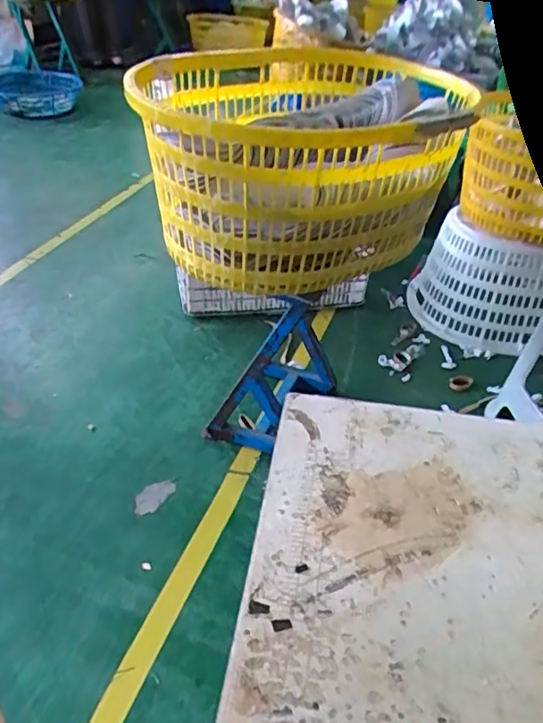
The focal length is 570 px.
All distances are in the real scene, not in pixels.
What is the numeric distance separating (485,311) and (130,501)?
1031mm

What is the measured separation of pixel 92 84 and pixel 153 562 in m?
2.177

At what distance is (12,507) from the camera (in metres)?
1.156

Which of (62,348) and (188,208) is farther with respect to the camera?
(62,348)

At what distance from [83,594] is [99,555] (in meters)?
0.073

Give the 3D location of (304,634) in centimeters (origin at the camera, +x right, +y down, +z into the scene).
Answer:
(1.7, 13.6, 28.3)

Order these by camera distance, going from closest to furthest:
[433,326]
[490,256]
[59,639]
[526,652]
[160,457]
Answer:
[526,652] → [59,639] → [160,457] → [490,256] → [433,326]

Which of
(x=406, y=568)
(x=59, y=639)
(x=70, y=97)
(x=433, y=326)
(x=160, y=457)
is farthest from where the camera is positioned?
(x=70, y=97)

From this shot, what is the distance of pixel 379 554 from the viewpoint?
1.043 ft

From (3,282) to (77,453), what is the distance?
706 mm

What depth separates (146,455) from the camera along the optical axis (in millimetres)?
1287

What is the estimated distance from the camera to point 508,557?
31.7 cm

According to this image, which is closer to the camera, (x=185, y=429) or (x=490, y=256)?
(x=185, y=429)

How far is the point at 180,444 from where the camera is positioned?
4.286ft

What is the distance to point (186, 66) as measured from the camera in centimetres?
91.7

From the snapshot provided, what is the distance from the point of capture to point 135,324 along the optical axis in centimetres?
163.8

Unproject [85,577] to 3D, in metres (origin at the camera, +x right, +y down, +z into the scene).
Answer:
(-0.345, 0.400, 1.053)

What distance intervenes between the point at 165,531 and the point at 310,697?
0.915 meters

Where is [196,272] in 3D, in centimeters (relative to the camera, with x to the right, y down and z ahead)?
(-12.2, -14.5, 92.7)

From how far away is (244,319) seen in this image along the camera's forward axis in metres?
1.696

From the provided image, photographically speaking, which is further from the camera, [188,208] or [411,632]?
[188,208]

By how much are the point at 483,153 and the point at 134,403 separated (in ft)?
3.440

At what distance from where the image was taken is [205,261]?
2.932 feet
